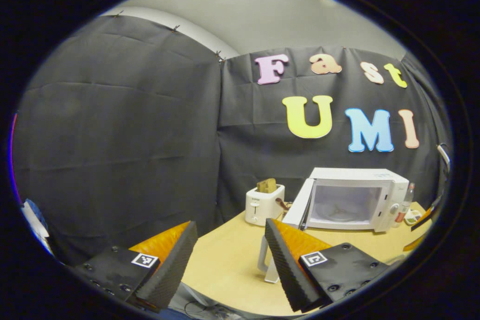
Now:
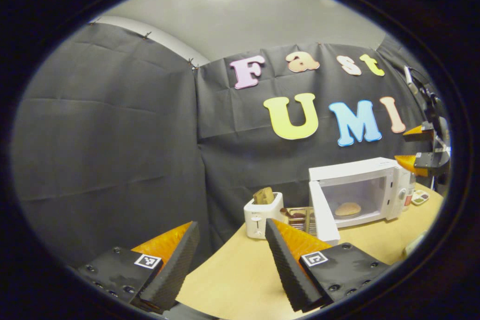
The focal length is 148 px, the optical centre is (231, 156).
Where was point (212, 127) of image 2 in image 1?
[232, 117]
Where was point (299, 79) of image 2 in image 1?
[320, 80]
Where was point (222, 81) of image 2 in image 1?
[246, 76]
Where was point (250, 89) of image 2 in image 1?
[272, 86]
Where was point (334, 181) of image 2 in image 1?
[329, 182]
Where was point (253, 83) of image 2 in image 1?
[275, 80]
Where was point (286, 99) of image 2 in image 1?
[304, 99]
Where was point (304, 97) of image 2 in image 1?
[322, 99]
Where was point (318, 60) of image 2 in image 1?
[341, 64]
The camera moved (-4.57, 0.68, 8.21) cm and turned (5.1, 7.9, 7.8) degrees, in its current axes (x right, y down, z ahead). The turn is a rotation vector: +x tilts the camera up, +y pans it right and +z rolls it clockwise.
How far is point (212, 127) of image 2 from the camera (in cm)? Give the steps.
Same point in image 1: (232, 117)
Lens distortion: too large to triangulate
Depth: about 101.7 cm
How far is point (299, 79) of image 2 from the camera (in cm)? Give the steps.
Same point in image 1: (320, 80)
Lens distortion: too large to triangulate
Depth: about 86.2 cm
